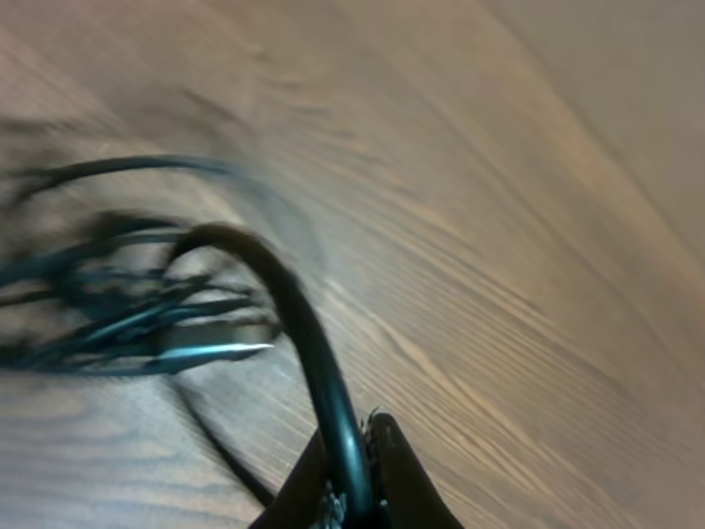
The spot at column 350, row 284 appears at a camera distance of 39.5 cm.
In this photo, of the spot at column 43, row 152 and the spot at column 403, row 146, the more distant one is the spot at column 403, row 146.
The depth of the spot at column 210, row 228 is 34.3 cm.
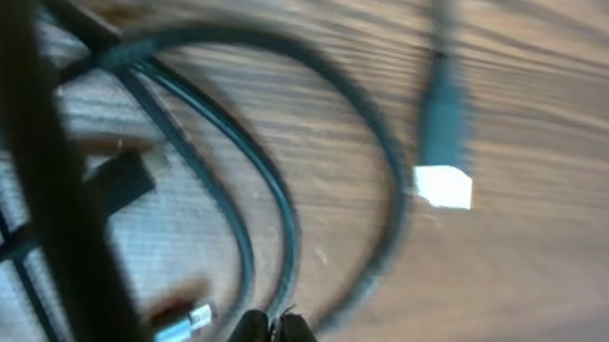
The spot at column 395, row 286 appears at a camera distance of 19.7 cm.
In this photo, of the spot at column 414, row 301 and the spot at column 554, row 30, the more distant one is the spot at column 414, row 301.
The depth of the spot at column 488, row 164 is 18.0 cm.
